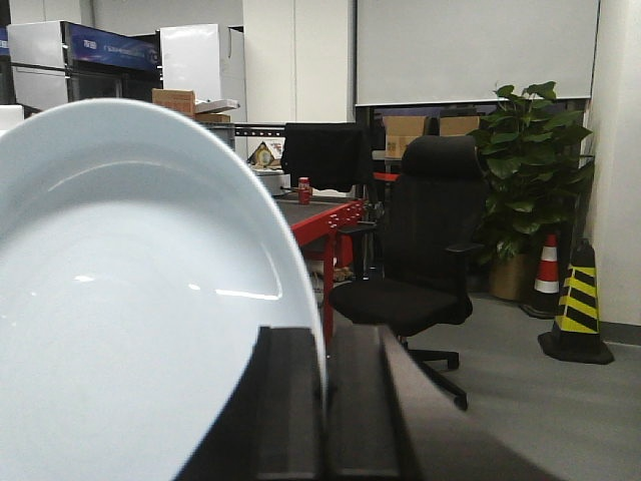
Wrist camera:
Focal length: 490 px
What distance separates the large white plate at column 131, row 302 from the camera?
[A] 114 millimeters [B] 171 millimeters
B
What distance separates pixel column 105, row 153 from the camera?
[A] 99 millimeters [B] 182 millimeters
B
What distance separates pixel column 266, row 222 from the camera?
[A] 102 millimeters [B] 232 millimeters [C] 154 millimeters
C
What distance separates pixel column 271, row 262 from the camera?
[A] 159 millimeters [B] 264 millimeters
A
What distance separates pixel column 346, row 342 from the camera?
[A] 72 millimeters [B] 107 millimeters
B
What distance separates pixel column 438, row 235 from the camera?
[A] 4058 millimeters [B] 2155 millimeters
B
